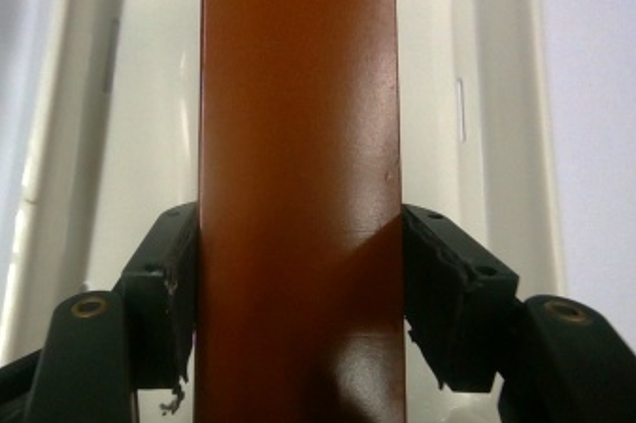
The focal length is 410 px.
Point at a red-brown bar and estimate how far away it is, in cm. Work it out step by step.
Pixel: (301, 382)
Endpoints: (200, 217), (399, 217)
Size in the image = 399 − 200 = 199 px
Actual size ≈ 4.0 cm
Depth = focal length × actual size / size in the image = 410 × 4.0 / 199 = 8.2 cm
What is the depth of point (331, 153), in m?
0.082
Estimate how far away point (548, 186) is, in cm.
17.0
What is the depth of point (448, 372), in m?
0.073
